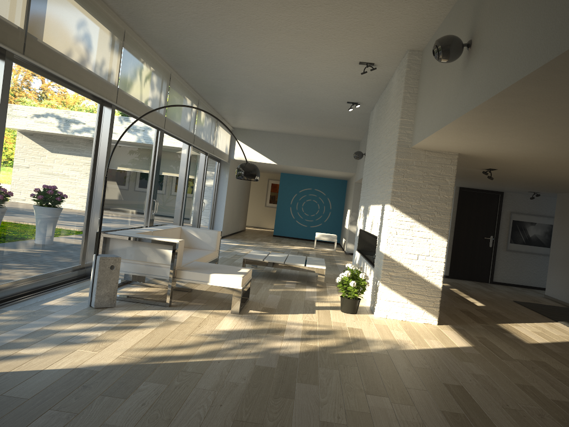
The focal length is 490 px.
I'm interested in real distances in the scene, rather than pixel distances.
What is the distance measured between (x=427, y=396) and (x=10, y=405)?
2459 mm

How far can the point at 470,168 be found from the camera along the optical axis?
22.7ft

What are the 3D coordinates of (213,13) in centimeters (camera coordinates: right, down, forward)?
(-74, -204, 517)

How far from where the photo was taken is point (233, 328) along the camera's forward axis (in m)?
4.38

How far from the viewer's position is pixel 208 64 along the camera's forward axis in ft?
23.7

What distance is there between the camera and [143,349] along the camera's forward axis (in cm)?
351

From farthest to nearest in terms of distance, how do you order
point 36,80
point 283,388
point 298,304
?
point 298,304, point 36,80, point 283,388

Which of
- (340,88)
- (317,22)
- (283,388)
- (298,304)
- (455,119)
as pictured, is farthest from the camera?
(340,88)

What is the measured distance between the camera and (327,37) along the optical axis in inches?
216

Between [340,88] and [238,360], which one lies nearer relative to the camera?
[238,360]

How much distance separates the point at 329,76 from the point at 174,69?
2500mm

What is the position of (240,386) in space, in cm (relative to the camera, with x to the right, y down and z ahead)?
(-27, 111, 305)

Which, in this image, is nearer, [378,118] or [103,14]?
[103,14]

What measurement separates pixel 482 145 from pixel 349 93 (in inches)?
135

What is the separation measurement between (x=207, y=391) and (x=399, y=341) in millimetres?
2321

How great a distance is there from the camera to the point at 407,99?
5572 millimetres

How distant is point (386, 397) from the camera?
316 centimetres

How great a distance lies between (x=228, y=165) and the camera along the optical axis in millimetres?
13482

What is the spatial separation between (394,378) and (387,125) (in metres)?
3.91

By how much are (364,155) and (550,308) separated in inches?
203

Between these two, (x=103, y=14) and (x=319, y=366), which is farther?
(x=103, y=14)

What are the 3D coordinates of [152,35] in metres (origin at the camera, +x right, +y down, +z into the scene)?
(-1.65, -2.15, 6.18)

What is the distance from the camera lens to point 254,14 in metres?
5.07
